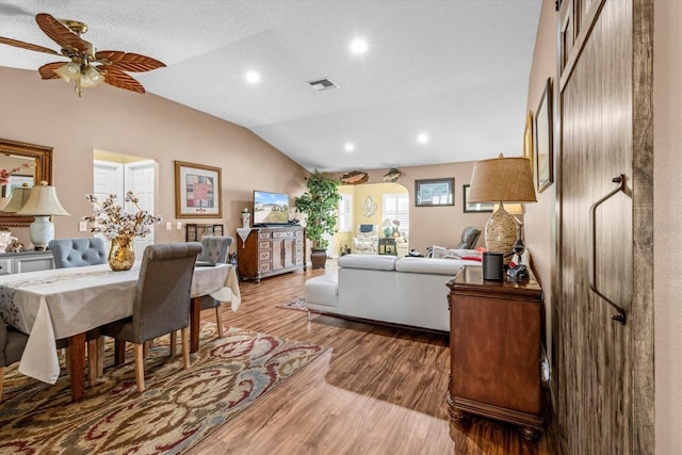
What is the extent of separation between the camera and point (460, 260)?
3182mm

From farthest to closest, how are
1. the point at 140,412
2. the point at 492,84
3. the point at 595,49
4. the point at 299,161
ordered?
the point at 299,161
the point at 492,84
the point at 140,412
the point at 595,49

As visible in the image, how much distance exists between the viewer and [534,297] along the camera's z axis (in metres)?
1.66

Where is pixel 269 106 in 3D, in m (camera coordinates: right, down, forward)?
(-1.17, -1.98, 5.31)

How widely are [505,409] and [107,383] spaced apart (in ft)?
8.48

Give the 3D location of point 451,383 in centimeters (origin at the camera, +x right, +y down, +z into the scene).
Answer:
(64, 90, 188)

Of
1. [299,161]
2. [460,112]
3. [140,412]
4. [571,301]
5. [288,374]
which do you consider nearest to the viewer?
[571,301]

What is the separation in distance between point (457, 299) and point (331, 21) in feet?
9.34

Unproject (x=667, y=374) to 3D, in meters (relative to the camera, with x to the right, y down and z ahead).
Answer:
(0.64, 0.29, 0.64)

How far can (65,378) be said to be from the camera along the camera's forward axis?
238 cm

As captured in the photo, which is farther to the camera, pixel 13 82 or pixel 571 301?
pixel 13 82

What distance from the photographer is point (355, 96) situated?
16.0 ft

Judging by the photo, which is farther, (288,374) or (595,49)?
(288,374)

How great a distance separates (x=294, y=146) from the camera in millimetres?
7109

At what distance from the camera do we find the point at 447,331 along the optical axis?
3.00 m

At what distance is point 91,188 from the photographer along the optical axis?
4.19 meters

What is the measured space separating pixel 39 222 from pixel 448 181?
22.4ft

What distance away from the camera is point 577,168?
3.99 ft

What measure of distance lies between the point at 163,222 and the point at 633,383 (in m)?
5.49

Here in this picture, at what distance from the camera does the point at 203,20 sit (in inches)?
118

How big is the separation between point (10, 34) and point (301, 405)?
387cm

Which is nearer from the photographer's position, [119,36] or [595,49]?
[595,49]

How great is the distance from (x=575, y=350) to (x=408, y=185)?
22.2 ft
